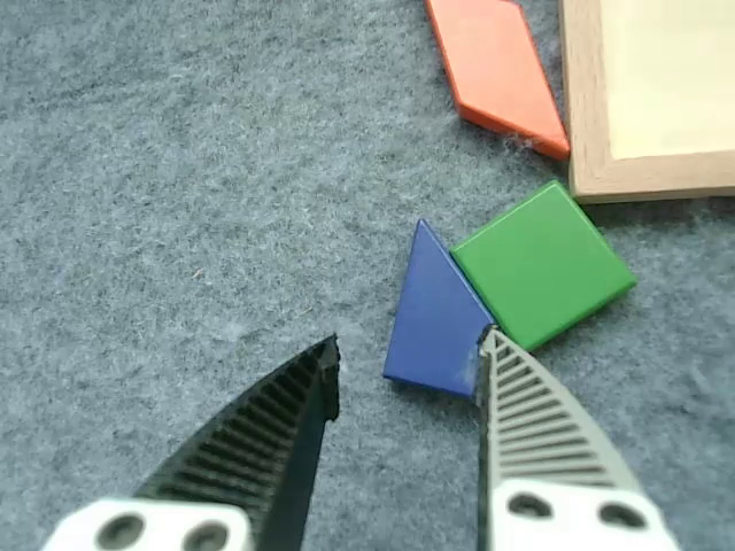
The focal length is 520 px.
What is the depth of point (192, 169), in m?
0.181
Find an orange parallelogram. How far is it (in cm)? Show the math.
Position in the image: (496, 69)
Edge pixels: (452, 94), (541, 64)
Apparent span = sqrt((541 - 452)^2 + (94 - 64)^2) = 94 px
Physical span: about 2.6 cm
Depth = focal length * physical span / apparent span = 520 * 2.6 / 94 = 14.4 cm
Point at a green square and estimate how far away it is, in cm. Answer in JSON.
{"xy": [540, 264], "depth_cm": 13.7}
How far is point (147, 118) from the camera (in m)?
0.189
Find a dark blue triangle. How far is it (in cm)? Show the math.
Position in the image: (431, 310)
Edge pixels: (400, 298), (494, 320)
Apparent span = sqrt((494 - 400)^2 + (320 - 298)^2) = 97 px
Physical span: about 2.6 cm
Depth = focal length * physical span / apparent span = 520 * 2.6 / 97 = 13.9 cm
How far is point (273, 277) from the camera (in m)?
0.166
